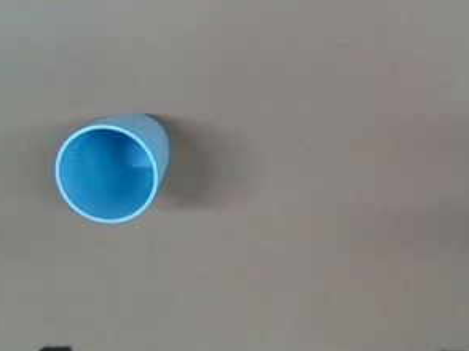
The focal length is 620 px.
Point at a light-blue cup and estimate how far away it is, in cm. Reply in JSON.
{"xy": [112, 163], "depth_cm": 55.3}
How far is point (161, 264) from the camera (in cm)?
60.4
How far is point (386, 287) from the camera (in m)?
0.613
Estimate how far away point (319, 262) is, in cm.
60.5
